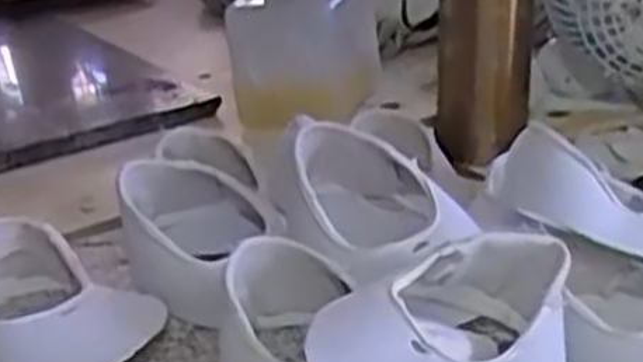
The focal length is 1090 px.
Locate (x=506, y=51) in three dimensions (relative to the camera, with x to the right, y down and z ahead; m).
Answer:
(0.155, -0.109, 0.928)

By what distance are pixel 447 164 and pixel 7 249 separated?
0.389 metres

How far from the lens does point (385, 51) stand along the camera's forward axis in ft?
4.056

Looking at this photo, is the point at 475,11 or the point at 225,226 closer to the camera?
the point at 225,226

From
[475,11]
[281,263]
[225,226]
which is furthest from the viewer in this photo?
[475,11]

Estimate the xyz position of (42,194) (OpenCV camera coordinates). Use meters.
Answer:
(-0.236, 0.011, 0.911)

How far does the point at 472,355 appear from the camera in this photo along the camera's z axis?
21.44 inches

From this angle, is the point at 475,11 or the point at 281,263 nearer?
the point at 281,263

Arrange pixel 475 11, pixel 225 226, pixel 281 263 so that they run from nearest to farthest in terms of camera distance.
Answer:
pixel 281 263 → pixel 225 226 → pixel 475 11

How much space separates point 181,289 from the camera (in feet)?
2.190

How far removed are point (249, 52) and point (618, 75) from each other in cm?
32.6

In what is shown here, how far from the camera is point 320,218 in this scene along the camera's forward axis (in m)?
0.648

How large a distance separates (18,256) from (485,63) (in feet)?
1.432

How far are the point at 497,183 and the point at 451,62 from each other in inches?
8.44

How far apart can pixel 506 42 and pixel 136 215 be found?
38.5 centimetres

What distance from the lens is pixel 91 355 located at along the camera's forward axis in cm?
59.7

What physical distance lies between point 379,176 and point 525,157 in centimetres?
9.5

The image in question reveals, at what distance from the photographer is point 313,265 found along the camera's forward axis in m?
0.625

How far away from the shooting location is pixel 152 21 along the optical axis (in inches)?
54.98

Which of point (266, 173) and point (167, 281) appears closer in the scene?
point (167, 281)

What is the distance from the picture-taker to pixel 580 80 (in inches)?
40.29

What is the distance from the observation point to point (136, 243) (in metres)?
0.700

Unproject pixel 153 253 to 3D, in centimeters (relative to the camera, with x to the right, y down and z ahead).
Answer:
(-10.7, 4.6, 68.6)
